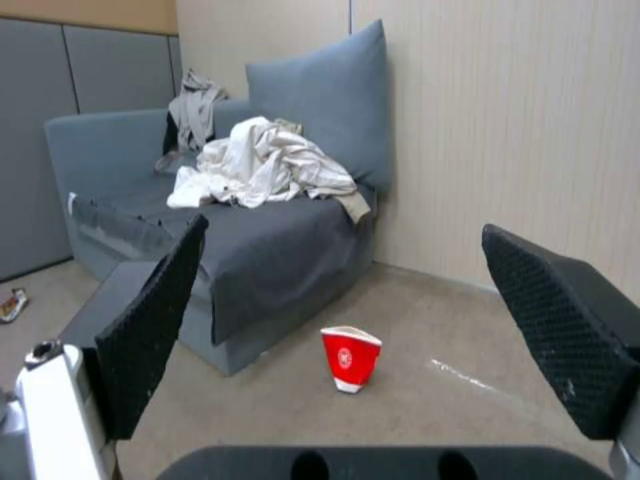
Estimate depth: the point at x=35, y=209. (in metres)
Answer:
approx. 1.54m
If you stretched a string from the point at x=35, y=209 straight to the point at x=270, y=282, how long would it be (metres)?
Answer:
approx. 1.44m
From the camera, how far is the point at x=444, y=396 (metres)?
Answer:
approx. 0.73m
